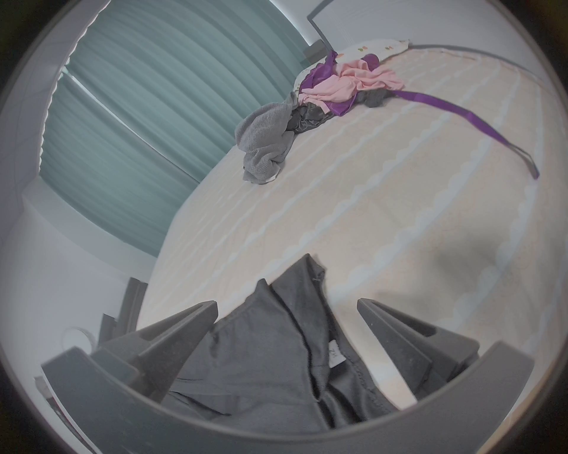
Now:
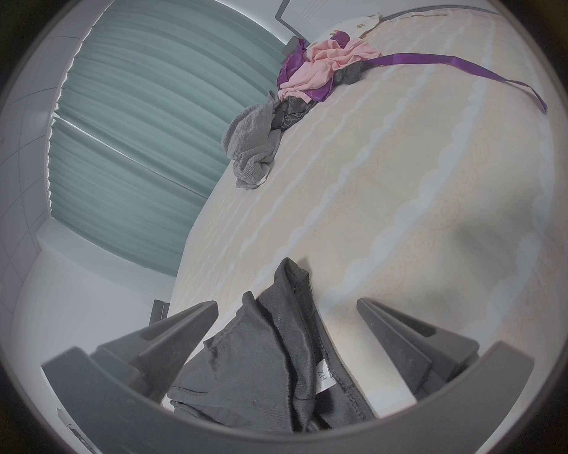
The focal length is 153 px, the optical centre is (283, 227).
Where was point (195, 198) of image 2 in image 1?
[186, 179]
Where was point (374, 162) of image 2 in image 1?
[383, 189]
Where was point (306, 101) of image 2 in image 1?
[324, 111]
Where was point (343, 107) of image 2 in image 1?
[361, 129]
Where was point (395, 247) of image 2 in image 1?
[391, 260]
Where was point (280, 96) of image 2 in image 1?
[300, 99]
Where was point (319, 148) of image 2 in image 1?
[335, 163]
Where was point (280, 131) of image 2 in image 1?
[294, 134]
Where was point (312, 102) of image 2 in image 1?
[330, 114]
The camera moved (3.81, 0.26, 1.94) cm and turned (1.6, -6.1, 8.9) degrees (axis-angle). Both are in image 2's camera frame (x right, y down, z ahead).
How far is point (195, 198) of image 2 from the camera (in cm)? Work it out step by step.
Same point in image 1: (186, 179)
Lens distortion: too large to triangulate
Depth by eye ≈ 156.8 cm
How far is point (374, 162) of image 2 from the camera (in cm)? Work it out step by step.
Same point in image 1: (383, 189)
Lens distortion: too large to triangulate
Depth by eye ≈ 12.1 cm
